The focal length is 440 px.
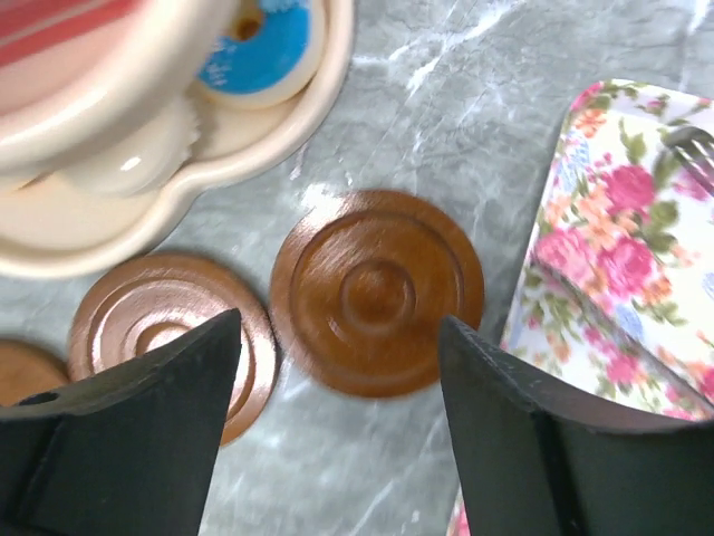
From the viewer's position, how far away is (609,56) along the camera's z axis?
0.22 metres

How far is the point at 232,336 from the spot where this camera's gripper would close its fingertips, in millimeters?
35

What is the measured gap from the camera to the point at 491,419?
0.294ft

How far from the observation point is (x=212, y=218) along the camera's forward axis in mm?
230

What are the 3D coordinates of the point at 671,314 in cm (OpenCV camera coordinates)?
(16.8, 2.3, 22.9)

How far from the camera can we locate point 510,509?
79 mm

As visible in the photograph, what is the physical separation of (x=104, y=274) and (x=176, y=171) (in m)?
0.07

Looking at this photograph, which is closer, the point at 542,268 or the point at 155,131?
the point at 155,131

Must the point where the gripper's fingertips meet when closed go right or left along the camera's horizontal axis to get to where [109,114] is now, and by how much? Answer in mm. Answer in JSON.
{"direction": "left", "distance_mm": 48}

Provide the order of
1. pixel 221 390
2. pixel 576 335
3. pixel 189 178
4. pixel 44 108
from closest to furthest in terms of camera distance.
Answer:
pixel 44 108
pixel 221 390
pixel 189 178
pixel 576 335

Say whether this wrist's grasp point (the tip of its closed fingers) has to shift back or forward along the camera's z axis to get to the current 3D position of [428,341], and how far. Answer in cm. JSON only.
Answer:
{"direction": "forward", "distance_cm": 7.7}

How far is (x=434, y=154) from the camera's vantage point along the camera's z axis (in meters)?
0.22

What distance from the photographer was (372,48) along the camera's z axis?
21.9 centimetres

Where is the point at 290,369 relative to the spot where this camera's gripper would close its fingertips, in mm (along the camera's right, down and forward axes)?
(-29, 36, 89)

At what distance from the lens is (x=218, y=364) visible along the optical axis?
4.96 inches

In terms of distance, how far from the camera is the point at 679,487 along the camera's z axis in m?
0.04

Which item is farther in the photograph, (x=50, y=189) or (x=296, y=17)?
(x=50, y=189)

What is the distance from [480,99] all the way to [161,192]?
0.17 metres

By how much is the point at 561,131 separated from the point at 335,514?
240 millimetres

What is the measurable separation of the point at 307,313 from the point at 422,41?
0.489 ft

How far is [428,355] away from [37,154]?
0.602 ft

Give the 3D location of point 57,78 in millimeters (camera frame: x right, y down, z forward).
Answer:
(-63, -40, 91)

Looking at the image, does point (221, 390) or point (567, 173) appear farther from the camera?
point (567, 173)

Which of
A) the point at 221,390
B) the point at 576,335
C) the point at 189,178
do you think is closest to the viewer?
the point at 221,390

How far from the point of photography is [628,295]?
0.23 metres

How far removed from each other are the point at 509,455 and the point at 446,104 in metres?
0.18

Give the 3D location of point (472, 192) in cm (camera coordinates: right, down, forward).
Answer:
(6.1, -4.0, 22.6)
